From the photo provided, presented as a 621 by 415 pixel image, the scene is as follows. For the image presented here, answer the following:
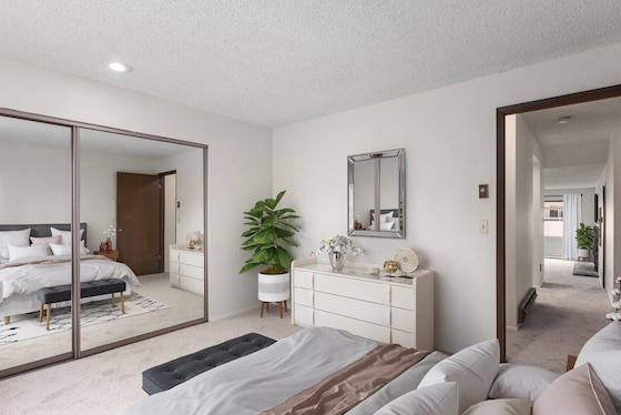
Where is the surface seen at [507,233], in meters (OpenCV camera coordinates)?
(2.34, 0.31, 3.94)

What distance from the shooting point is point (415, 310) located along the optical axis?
294cm

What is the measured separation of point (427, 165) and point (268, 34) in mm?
1928

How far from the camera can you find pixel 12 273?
2911 mm

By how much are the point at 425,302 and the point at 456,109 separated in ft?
6.02

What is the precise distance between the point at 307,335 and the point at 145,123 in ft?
9.30

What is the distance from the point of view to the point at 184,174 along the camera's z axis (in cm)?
397

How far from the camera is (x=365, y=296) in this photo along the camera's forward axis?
130 inches

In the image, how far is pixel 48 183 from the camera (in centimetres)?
305

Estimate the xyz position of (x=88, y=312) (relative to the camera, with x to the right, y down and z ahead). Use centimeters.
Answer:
(-209, 99, 322)

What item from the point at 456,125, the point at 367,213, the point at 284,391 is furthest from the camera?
the point at 367,213

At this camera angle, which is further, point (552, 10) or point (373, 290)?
point (373, 290)

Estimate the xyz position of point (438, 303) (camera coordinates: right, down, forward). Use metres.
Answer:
(1.26, 0.95, 3.27)

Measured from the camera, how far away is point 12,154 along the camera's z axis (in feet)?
9.45

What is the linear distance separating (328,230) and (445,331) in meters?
1.75

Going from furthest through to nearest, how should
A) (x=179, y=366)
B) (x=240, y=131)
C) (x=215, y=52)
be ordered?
(x=240, y=131) → (x=215, y=52) → (x=179, y=366)

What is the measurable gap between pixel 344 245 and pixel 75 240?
2.62 meters

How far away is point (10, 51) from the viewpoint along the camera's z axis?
268 cm

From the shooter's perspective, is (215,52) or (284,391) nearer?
(284,391)

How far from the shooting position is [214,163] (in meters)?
4.23

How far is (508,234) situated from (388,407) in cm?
368

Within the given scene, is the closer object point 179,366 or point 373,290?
point 179,366

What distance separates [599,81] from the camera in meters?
2.51
